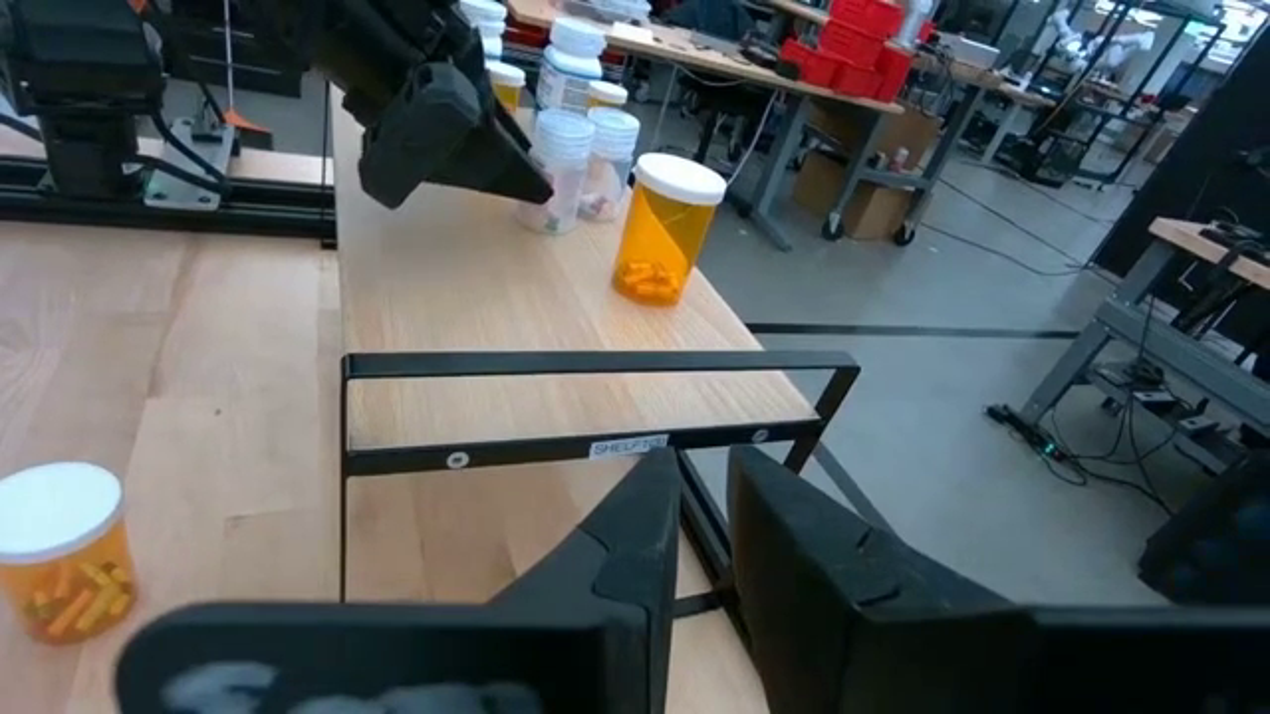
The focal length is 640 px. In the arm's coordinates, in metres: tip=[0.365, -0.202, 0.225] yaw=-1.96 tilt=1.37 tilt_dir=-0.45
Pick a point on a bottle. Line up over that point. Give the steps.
Bottle: at (570, 58)
Where the gripper would land: below the picture
Gap right in the picture ~ -0.059 m
Gap up in the picture ~ 0.431 m
Picture right, in the arm's axes = (cos(yaw), sin(yaw)) = (cos(-1.96), sin(-1.96)) = (-0.379, -0.925)
Picture up, in the arm's axes = (-sin(yaw), cos(yaw)) = (0.925, -0.379)
Move = gap right * picture right + gap up * picture up = -0.059 * (-0.379, -0.925) + 0.431 * (0.925, -0.379) = (0.421, -0.109) m
New position = tip + move = (0.365, -0.202) + (0.421, -0.109) = (0.786, -0.311) m
Length of the move = sqrt(0.421**2 + (-0.109)**2) = 0.435 m
Lined up to begin with (within 0.02 m)? 0.435 >= 0.02, so no
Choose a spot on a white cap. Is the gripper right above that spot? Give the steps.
White cap: at (60, 496)
Where the gripper would land: below the picture
Gap right in the picture ~ -0.202 m
Gap up in the picture ~ 0.101 m
Picture right, in the arm's axes = (cos(yaw), sin(yaw)) = (cos(-1.96), sin(-1.96)) = (-0.379, -0.925)
Picture up, in the arm's axes = (-sin(yaw), cos(yaw)) = (0.925, -0.379)
Move = gap right * picture right + gap up * picture up = -0.202 * (-0.379, -0.925) + 0.101 * (0.925, -0.379) = (0.170, 0.149) m
New position = tip + move = (0.365, -0.202) + (0.170, 0.149) = (0.535, -0.053) m
Length of the move = sqrt(0.170**2 + 0.149**2) = 0.226 m
Lined up (within 0.02 m)? 0.226 >= 0.02, so no
